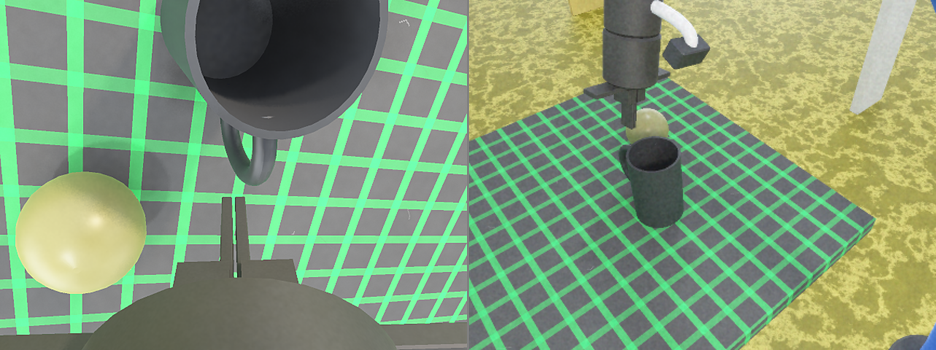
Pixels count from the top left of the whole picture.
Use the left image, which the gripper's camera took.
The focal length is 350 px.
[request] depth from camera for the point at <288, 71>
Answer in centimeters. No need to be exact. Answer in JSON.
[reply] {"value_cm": 17}
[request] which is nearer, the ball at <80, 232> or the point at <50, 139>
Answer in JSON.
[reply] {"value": "ball at <80, 232>"}
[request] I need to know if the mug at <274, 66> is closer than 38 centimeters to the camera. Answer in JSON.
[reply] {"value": true}
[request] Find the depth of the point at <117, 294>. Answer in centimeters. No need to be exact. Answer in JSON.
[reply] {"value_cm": 26}
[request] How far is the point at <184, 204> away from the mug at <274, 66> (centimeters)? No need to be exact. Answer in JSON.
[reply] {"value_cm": 11}
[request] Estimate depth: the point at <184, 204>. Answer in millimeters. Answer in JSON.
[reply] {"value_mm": 243}
